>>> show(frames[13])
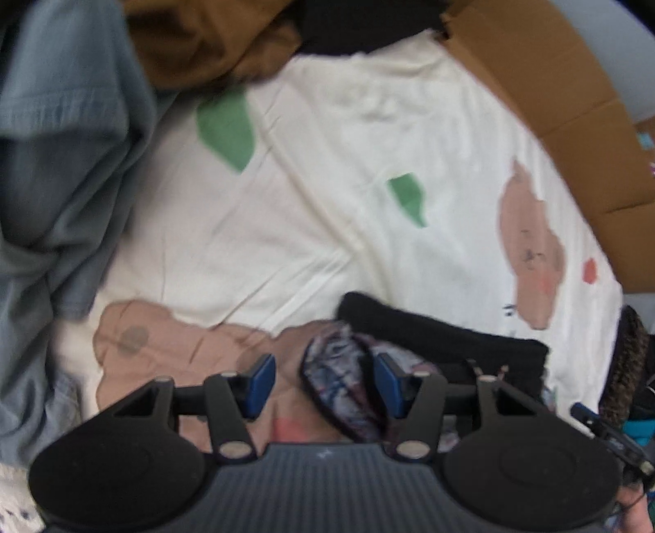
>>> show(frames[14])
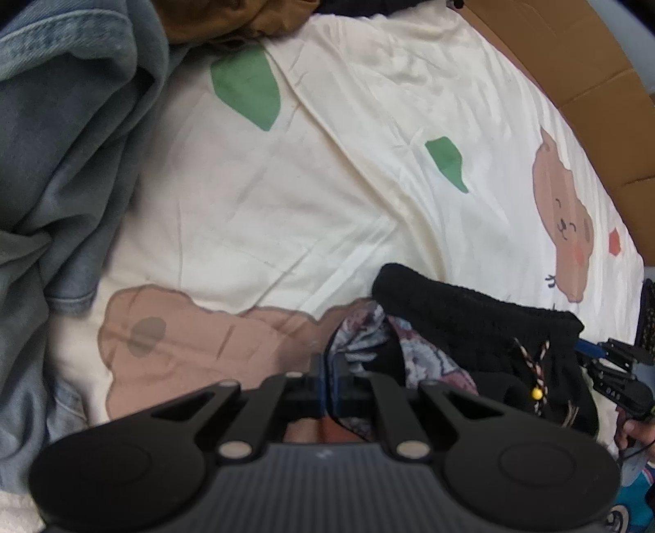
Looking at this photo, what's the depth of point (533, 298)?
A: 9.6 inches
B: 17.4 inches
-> A
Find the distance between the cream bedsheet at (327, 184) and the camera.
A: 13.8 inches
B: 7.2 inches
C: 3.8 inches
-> B
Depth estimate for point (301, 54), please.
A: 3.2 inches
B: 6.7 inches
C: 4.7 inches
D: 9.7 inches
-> B
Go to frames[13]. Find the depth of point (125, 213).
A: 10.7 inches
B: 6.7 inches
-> B
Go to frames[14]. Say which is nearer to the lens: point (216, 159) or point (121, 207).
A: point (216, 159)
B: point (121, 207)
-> B
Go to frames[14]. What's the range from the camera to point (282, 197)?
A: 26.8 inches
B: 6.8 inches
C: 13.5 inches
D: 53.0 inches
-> B
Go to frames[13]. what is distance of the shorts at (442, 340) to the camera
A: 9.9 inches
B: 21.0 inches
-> A
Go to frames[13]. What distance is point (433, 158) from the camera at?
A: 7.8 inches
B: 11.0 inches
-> B
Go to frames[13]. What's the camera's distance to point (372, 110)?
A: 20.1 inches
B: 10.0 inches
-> B
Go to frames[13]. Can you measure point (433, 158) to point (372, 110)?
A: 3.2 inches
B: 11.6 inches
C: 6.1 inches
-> A
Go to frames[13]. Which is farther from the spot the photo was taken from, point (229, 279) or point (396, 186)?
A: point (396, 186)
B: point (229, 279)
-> A
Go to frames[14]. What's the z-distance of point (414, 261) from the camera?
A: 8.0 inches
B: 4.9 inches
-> A
